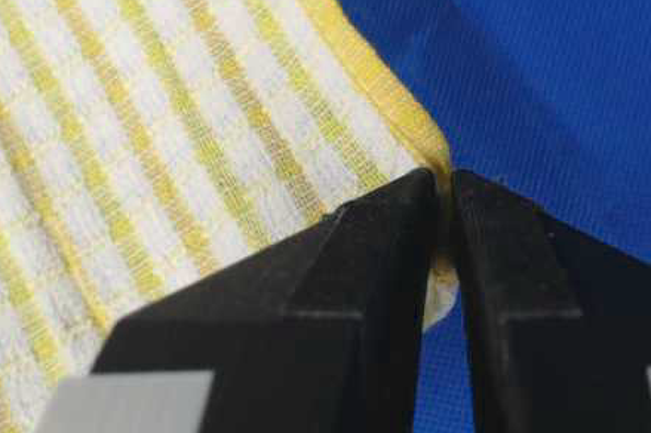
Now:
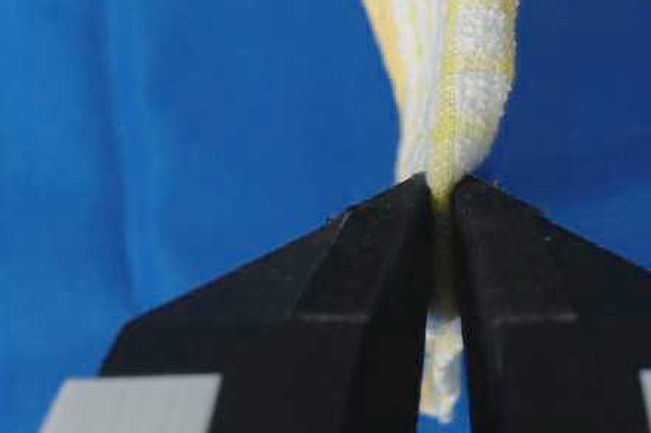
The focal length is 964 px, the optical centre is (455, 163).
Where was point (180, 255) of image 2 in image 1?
out of view
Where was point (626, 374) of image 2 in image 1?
on the gripper
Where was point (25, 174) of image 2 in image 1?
out of view
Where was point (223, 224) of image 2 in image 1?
out of view
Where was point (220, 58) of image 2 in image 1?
out of view
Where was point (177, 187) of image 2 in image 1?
out of view
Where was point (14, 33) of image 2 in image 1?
out of view
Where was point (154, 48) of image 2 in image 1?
out of view
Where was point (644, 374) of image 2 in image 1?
on the gripper
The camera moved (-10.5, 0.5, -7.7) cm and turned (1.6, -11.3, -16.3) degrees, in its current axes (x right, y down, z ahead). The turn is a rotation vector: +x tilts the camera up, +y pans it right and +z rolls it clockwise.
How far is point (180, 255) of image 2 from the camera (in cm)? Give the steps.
Same point in image 1: out of view, so can't triangulate
Depth by eye ≈ 30.1 cm
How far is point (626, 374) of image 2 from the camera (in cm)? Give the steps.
Same point in image 1: it moves with the camera, so can't triangulate
Depth by eye ≈ 7.8 cm
